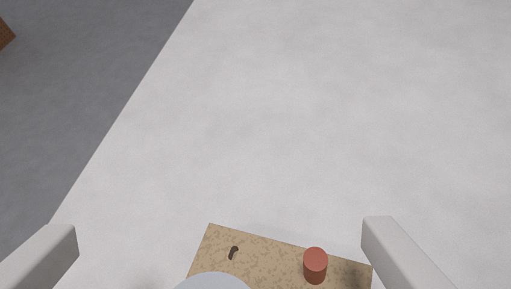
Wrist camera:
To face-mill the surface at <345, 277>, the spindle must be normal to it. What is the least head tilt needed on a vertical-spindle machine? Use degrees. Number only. 0
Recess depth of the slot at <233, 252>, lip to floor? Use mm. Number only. 10
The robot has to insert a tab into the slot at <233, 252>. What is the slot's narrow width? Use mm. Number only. 5
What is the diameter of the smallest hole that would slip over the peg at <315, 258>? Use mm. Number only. 13
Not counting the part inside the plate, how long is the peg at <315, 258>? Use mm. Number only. 26
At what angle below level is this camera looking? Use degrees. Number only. 52
